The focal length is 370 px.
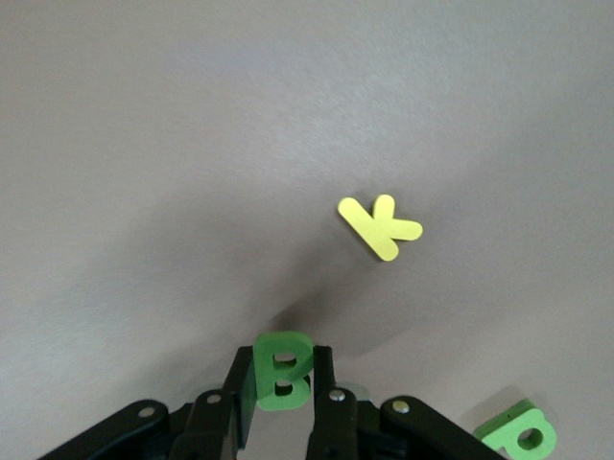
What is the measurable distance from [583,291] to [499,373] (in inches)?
2.09

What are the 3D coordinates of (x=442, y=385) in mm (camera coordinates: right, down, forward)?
(63, 72, 172)

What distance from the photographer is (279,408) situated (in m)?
0.153

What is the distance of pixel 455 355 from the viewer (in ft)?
0.560

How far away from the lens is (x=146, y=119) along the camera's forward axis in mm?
158

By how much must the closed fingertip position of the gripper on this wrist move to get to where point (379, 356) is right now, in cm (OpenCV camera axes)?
(4.3, -0.2, 0.7)

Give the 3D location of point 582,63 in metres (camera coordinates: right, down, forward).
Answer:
(0.115, -0.071, 0.155)

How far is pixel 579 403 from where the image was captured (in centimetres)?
17.4

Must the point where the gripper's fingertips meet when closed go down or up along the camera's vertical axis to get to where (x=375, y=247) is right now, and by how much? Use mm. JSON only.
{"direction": "up", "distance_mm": 53}

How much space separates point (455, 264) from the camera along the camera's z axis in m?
0.165

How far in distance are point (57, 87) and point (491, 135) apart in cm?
18.6

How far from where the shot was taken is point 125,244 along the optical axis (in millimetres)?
164

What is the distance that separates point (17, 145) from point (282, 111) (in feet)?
0.378

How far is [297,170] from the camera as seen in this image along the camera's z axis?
160 mm

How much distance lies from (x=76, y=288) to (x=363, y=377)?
137 millimetres

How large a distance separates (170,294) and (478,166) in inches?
5.80

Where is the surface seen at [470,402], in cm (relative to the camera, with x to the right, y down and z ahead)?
(7.6, 8.0, 17.4)

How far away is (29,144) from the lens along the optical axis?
0.159 metres

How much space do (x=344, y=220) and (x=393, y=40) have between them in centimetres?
7.8

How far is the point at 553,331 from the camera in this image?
0.555ft

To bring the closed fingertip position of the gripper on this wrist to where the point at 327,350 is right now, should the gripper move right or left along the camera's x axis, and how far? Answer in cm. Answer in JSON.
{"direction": "right", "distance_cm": 1.9}

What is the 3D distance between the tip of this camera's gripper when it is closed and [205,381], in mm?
39
